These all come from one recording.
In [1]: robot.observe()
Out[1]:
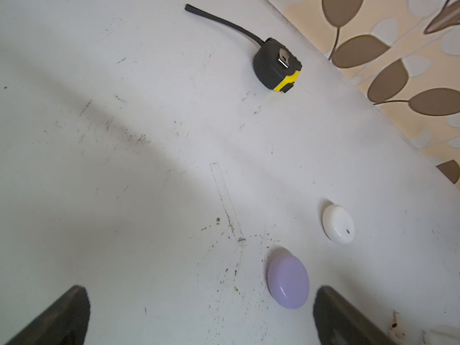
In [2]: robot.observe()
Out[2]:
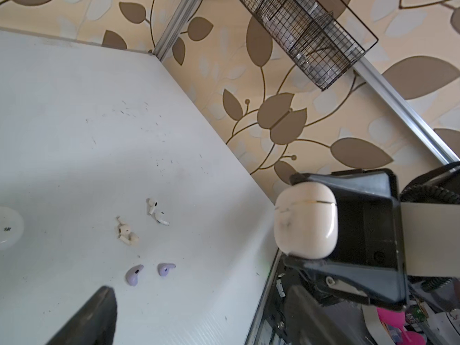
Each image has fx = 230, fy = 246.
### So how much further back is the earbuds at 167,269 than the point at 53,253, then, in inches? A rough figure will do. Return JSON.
{"estimate_in": 4}

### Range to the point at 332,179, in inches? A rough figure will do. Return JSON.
{"estimate_in": 7}

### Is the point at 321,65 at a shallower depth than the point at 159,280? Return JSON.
{"estimate": false}

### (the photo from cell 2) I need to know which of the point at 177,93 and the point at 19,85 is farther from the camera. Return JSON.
{"estimate": "point at 177,93"}

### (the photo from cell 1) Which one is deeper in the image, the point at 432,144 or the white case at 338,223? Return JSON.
{"estimate": "point at 432,144"}

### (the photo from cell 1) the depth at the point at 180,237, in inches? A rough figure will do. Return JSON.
{"estimate_in": 8}

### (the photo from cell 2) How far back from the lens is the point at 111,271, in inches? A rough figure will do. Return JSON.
{"estimate_in": 12}

